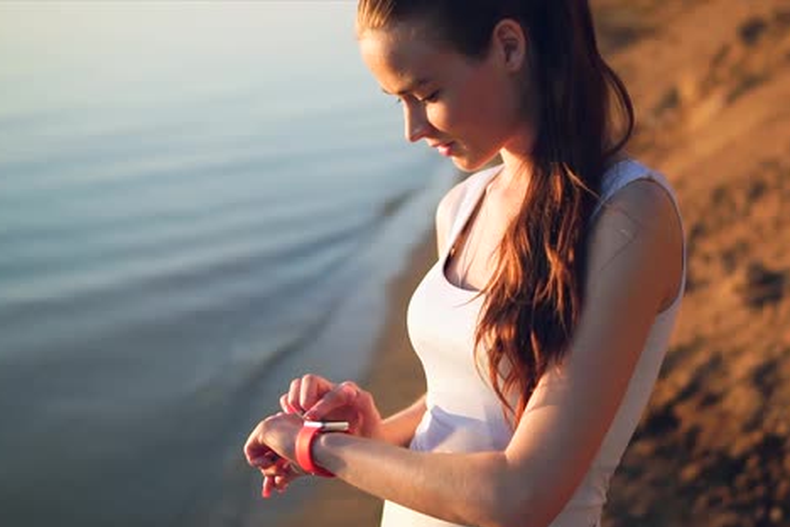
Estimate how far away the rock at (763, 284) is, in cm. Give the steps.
Edge pixels: (735, 288), (784, 288)
Real size ≈ 22.0 cm
Size in pixels = 784 - 735 = 49 px
Focal length ≈ 1120 px
Distance = focal length · real size / size in pixels = 1120 · 22.0 / 49 = 502.9 cm
